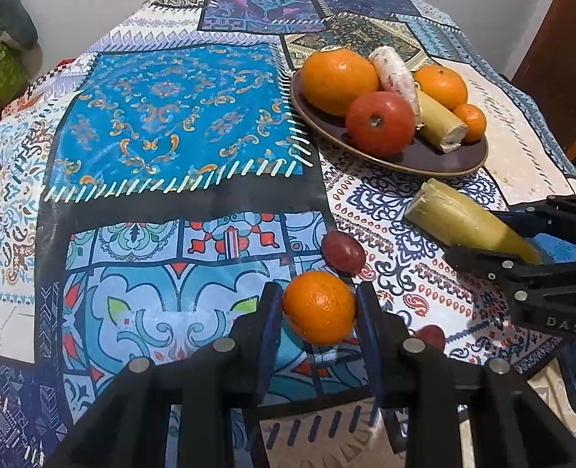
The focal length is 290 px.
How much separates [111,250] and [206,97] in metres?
0.157

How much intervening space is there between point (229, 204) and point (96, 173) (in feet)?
0.381

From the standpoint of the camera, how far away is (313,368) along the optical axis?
0.447 ft

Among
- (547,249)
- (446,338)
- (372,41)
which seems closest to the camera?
(446,338)

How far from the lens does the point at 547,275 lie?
0.103 m

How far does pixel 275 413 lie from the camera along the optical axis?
12.1cm

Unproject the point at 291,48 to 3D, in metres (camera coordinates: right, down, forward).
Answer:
(-0.001, -0.246, 0.329)

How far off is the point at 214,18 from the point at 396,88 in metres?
0.331

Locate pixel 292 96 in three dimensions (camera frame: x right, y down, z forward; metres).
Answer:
(0.002, -0.112, 0.216)

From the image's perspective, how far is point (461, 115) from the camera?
0.211m

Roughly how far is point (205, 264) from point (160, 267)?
0.090ft

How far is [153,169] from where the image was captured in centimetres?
19.5

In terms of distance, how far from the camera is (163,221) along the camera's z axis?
0.174 m

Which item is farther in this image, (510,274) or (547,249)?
(547,249)

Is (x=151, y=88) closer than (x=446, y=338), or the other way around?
(x=446, y=338)

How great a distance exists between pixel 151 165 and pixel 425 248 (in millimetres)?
205

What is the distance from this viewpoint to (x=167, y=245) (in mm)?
165

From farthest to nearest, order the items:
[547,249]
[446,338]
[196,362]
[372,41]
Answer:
[372,41], [547,249], [446,338], [196,362]

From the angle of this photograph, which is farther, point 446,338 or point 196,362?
point 446,338

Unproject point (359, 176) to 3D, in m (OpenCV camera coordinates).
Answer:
(0.052, -0.042, 0.204)

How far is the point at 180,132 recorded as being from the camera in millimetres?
211

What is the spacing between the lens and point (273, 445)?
0.110 m

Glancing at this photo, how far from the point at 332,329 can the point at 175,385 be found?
0.065 metres
